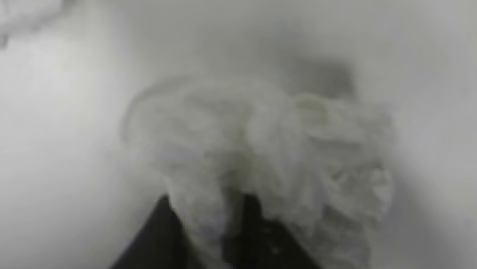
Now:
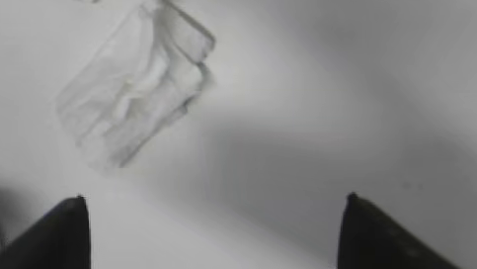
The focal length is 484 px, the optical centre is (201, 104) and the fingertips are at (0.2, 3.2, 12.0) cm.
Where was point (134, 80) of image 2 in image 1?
out of view
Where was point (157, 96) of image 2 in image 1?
out of view
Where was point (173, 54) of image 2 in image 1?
out of view
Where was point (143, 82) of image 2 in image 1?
out of view
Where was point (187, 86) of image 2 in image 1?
[24, 10]
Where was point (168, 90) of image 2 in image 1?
out of view
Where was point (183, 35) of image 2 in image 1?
out of view
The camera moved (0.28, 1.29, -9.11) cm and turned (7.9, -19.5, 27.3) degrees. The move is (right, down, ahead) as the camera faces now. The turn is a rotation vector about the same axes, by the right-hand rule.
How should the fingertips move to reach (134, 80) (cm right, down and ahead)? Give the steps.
Match in image 1: out of view, so can't triangulate
Depth by eye ≈ 19.8 cm
Right of the camera = (x − centre x) × depth ÷ focal length = (134 − 201) × 19.8 ÷ 484 = -2.7 cm
Down from the camera = (y − centre y) × depth ÷ focal length = (80 − 104) × 19.8 ÷ 484 = -1.0 cm
From the fingertips = (right, down, depth) − fingertips = (-2.7, -1.0, 19.8) − (0.2, 3.2, 12.0) = (-2.9, -4.2, 7.8) cm
If I closed now, would that point be between the fingertips? no
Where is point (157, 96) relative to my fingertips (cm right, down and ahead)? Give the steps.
Match in image 1: out of view, so can't triangulate
Depth by eye ≈ 20.4 cm
Right of the camera = (x − centre x) × depth ÷ focal length = (157 − 201) × 20.4 ÷ 484 = -1.9 cm
Down from the camera = (y − centre y) × depth ÷ focal length = (96 − 104) × 20.4 ÷ 484 = -0.3 cm
From the fingertips = (right, down, depth) − fingertips = (-1.9, -0.3, 20.4) − (0.2, 3.2, 12.0) = (-2.1, -3.5, 8.4) cm
If I closed now, would that point be between the fingertips? no
